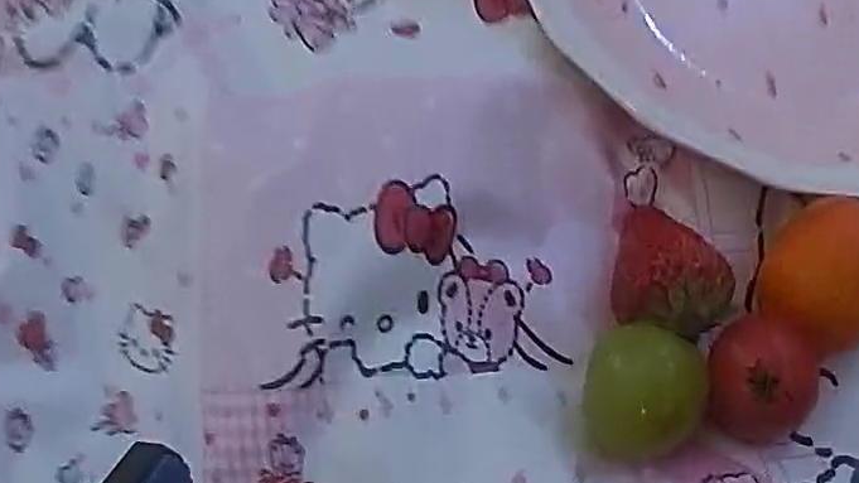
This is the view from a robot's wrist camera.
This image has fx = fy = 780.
What would you say the width of the green fruit at (642, 376) is?
1.2 inches

Depth estimate for the green fruit at (642, 376), please.
7.0 inches

Give me the range from the camera to the pink Hello Kitty cover.
8.0 inches

